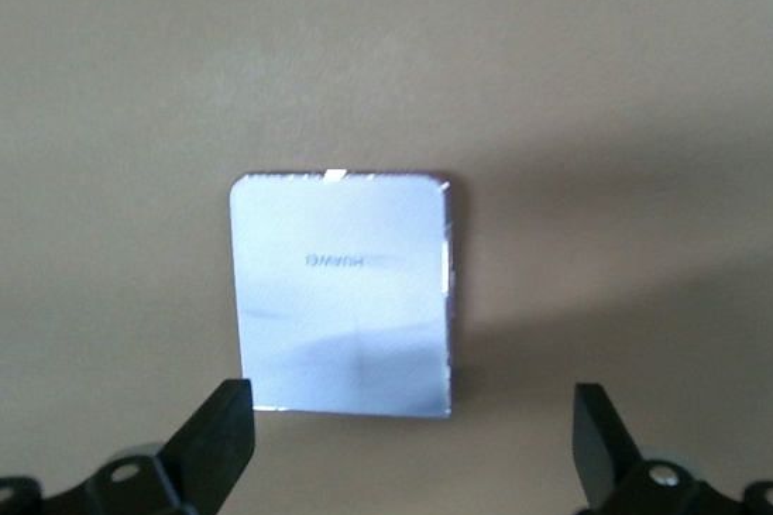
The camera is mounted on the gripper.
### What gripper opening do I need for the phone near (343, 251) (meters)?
roughly 0.074 m

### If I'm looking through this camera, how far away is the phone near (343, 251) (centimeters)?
roughly 18.4 cm

